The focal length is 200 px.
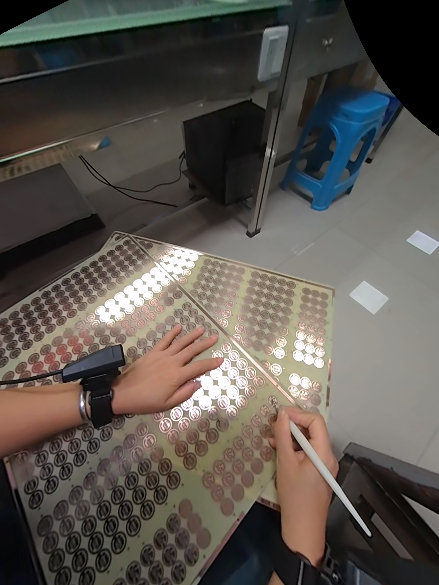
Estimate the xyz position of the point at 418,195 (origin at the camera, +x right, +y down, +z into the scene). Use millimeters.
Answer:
(1377, -672, 1367)

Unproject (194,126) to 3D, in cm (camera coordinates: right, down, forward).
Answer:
(-12.2, -81.7, 97.3)

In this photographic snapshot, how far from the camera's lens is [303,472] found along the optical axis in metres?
0.223

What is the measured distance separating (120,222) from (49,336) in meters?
1.092

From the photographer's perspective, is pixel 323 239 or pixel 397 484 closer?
pixel 397 484

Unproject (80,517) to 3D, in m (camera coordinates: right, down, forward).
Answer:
(-0.174, 0.282, 0.247)

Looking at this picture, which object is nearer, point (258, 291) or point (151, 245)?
point (258, 291)

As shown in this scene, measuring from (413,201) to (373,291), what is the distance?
0.952 m

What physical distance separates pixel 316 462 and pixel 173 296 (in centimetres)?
32.1

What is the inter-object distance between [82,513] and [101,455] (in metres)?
0.057

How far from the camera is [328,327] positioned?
1.193 feet

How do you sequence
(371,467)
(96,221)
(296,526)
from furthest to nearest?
(96,221) → (371,467) → (296,526)

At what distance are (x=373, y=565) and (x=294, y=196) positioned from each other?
4.725 ft

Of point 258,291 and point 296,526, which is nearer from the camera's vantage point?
point 296,526

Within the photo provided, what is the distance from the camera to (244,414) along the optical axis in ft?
0.974

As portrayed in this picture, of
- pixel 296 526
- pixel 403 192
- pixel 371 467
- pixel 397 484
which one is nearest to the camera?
pixel 296 526

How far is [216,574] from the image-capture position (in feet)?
0.807

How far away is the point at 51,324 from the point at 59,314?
0.069 feet

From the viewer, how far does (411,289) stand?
3.419ft

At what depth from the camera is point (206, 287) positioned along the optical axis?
40.5 centimetres

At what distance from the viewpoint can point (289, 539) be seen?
0.201m

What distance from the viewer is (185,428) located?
11.33 inches

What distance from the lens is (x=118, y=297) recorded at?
0.395m
